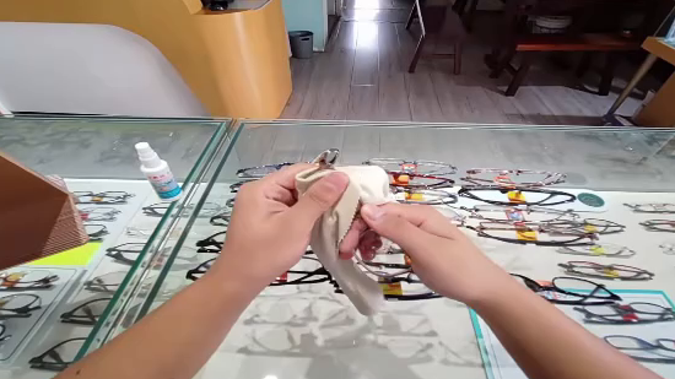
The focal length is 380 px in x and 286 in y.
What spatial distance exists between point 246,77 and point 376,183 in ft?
6.428

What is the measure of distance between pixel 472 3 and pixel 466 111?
2.137 metres

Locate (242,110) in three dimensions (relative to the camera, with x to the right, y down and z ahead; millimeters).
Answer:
(-548, -610, 2157)

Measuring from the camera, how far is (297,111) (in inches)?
92.02

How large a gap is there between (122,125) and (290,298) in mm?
791

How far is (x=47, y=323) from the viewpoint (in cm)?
59.4

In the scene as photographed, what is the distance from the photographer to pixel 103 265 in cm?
68.5

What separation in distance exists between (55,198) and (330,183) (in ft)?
1.325

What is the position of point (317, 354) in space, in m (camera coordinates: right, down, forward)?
(-0.028, 0.303, 0.567)

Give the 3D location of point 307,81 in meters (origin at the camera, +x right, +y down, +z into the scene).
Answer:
(-0.222, -1.068, 2.749)

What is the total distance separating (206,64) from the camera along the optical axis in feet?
6.063

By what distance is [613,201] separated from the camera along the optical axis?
0.812 meters

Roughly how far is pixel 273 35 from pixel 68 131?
1.266 meters

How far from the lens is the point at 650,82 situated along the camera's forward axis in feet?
7.405

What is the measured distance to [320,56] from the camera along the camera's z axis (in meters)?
3.097

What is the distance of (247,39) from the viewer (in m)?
1.817

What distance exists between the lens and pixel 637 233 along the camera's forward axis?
0.742 meters
